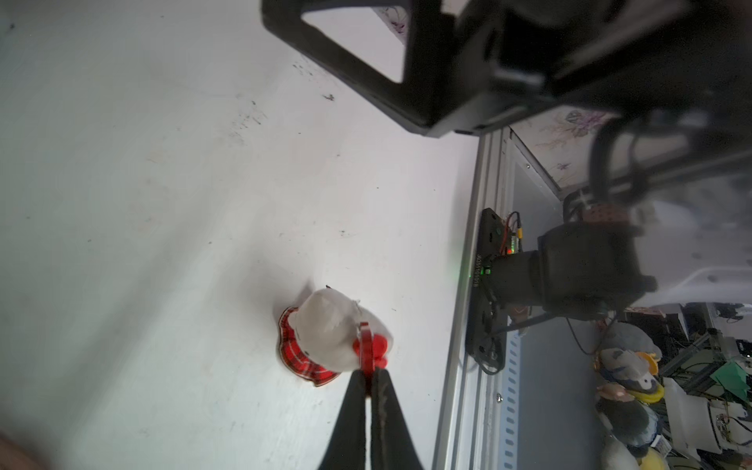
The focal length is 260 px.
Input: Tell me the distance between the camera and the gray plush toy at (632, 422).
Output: 438 mm
